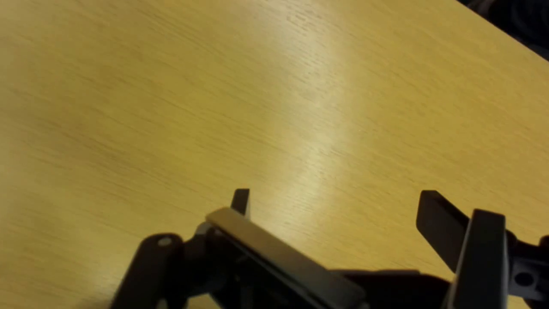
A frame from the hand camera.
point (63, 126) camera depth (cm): 25.6
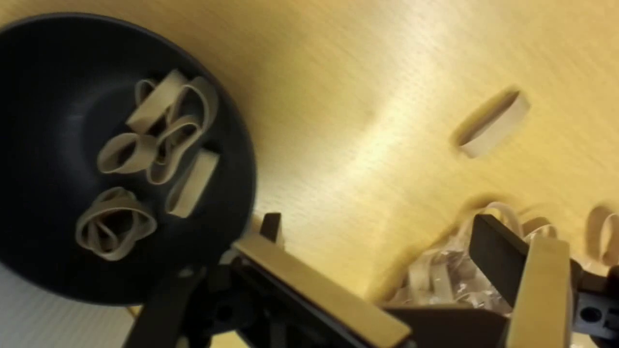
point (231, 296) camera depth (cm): 10.9
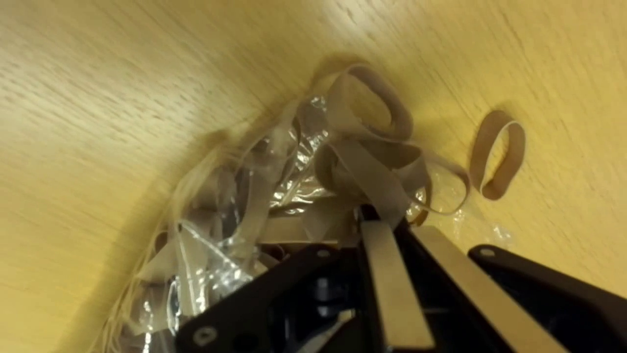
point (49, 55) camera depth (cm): 14.9
